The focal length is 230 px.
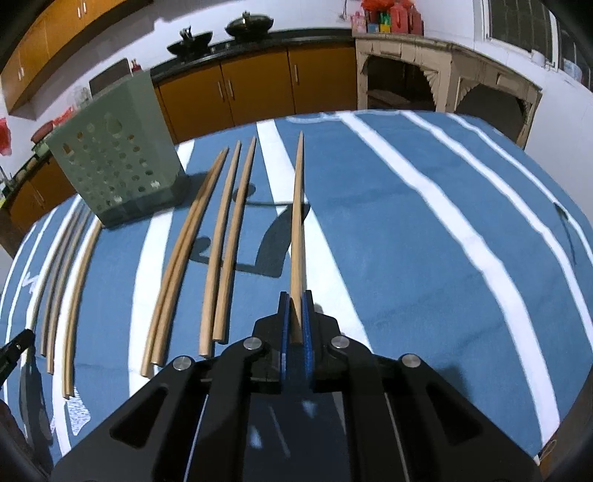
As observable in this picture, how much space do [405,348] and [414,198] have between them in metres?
0.138

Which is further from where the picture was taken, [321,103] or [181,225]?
[321,103]

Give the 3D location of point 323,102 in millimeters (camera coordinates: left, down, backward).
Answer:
(-173, -878, -1255)

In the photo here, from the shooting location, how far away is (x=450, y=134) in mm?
291

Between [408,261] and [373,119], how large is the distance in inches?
10.96

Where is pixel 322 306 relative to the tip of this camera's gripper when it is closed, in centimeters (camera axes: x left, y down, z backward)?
(-1.5, 0.4, -0.7)

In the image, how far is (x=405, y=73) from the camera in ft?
3.587

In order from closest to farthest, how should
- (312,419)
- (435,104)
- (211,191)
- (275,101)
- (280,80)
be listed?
1. (312,419)
2. (211,191)
3. (435,104)
4. (280,80)
5. (275,101)

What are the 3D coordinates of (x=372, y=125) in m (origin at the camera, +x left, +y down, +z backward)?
(-0.118, -0.178, -0.307)

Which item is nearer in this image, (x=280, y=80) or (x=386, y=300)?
(x=386, y=300)

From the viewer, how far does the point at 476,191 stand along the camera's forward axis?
0.633 feet

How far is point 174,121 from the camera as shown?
1116 millimetres

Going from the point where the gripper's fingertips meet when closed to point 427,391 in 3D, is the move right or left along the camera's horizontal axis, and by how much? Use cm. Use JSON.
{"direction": "right", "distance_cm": 4.2}

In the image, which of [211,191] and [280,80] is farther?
[280,80]

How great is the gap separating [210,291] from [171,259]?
0.052 metres

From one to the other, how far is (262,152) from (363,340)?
0.239 m

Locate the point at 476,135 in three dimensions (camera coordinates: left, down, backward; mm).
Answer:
(-342, -200, -297)

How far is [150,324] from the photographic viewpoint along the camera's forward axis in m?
0.129

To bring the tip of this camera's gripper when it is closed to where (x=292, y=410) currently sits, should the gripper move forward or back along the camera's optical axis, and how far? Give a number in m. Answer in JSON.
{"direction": "back", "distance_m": 0.032}

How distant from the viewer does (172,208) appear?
0.714 feet

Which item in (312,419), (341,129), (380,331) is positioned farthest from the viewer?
(341,129)

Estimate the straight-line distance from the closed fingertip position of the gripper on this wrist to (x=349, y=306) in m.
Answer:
0.032

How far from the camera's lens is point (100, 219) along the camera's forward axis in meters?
0.207

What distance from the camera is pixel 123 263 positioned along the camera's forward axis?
175 mm

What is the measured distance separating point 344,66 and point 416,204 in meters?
1.368

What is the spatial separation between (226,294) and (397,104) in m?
1.161

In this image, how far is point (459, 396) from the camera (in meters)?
0.044
